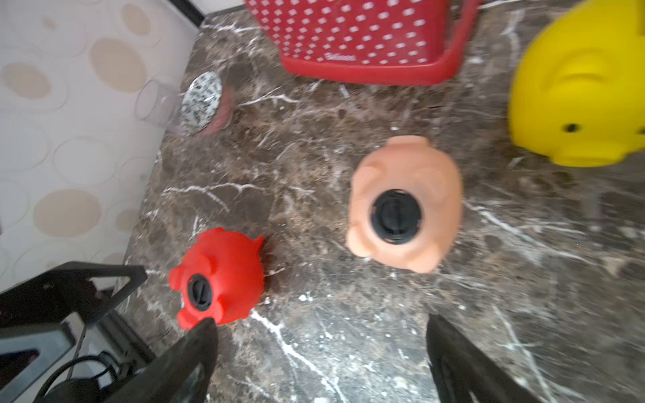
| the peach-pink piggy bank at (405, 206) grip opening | 94 mm |
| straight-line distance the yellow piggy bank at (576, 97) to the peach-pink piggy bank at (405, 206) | 133 mm |
